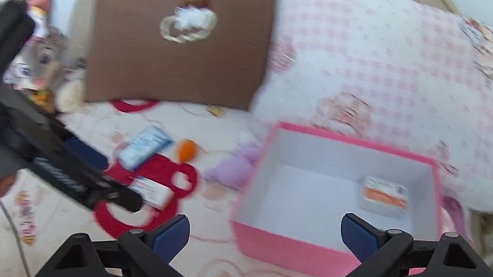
<question>Reading this image like a line of English text, which would you reach first, the blue tissue pack located at (x=146, y=146) or the purple plush?
(1) the purple plush
(2) the blue tissue pack</question>
<answer>(2)</answer>
<question>With x growing to the right, is centre_x minus the blue tissue pack located at (x=146, y=146)'s x greater than zero?
(1) no
(2) yes</question>
<answer>(2)</answer>
<question>If the small white pack located at (x=152, y=191) were spun around to face directly away from the small white-orange pack located at (x=384, y=194), which side of the picture would it be facing, left or right?
(1) left
(2) right</question>
<answer>(1)</answer>
<question>To guard the purple plush against a sideways collision with the small white pack located at (x=152, y=191), on which side of the purple plush should a bumper go, right or left?
(1) left
(2) right</question>
<answer>(1)</answer>
<question>Would it be wrong to call the orange egg-shaped toy the larger one compared with the brown pillow located at (x=182, y=34)?
(1) yes
(2) no</question>
<answer>(1)</answer>
<question>Should the camera pan right to bring the small white-orange pack located at (x=384, y=194) to the centre of the shot?
(1) no
(2) yes</question>
<answer>(2)</answer>
